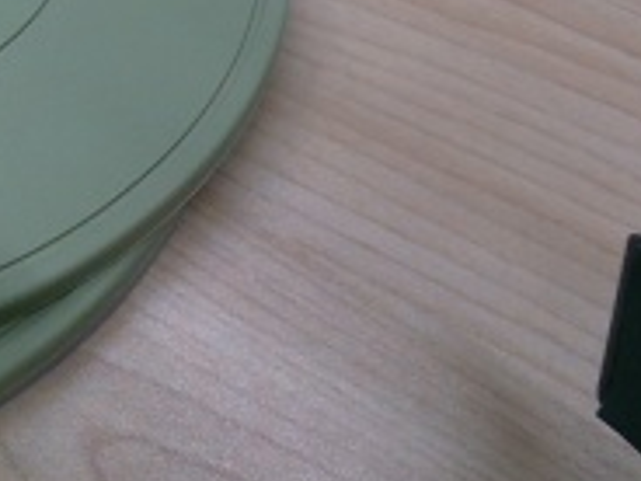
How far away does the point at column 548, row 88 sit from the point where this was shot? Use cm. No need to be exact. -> 15
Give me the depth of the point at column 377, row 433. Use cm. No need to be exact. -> 12
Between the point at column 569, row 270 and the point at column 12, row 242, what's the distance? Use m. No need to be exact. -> 0.09
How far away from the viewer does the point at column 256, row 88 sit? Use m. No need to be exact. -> 0.12
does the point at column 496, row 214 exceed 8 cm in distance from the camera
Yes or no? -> Yes
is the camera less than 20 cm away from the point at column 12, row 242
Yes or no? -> Yes
